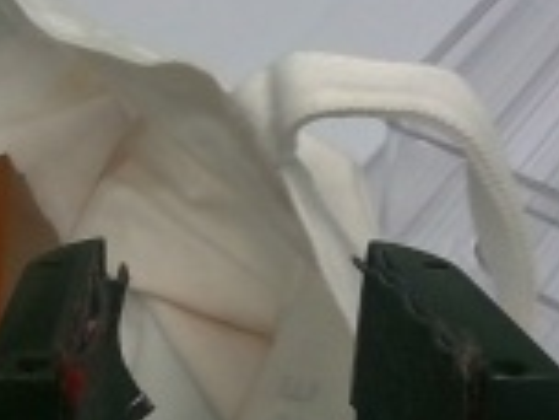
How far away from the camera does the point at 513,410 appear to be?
7.5 cm

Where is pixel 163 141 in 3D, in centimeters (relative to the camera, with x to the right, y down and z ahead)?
(-3.8, -2.2, 26.1)

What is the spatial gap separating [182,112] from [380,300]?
13.0 centimetres

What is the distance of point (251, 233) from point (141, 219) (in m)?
0.04

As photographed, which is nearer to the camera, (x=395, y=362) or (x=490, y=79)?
(x=395, y=362)

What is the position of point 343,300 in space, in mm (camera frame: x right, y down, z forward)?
(12, 17, 155)

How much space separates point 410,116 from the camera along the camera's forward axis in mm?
162

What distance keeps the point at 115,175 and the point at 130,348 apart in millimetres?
60

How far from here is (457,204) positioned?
0.30 m

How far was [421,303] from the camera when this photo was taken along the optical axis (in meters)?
0.09

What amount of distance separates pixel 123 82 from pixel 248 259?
70mm

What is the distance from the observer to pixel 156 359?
0.833ft

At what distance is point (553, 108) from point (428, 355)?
0.27 m

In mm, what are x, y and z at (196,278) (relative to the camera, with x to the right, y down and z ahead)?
(-28, 22, 260)

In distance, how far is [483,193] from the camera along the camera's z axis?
0.17m

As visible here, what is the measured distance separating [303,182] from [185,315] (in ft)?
0.34

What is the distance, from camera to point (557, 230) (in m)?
0.29

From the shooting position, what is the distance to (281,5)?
0.39m

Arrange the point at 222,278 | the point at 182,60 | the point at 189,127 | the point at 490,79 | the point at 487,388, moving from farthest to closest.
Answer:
the point at 490,79 → the point at 222,278 → the point at 189,127 → the point at 182,60 → the point at 487,388

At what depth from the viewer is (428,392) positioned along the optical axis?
0.275ft

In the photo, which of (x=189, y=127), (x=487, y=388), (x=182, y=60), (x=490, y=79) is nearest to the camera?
(x=487, y=388)

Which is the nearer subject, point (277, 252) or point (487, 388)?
point (487, 388)

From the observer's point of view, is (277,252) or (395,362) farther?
(277,252)
